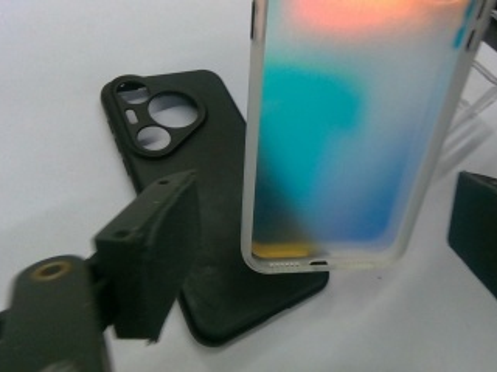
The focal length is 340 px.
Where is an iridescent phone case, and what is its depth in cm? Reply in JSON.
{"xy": [362, 61], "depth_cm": 10.9}
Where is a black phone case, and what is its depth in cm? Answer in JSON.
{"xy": [232, 296], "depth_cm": 15.9}
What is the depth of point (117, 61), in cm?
22.3
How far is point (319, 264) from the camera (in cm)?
15.2
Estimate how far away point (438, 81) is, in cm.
11.5
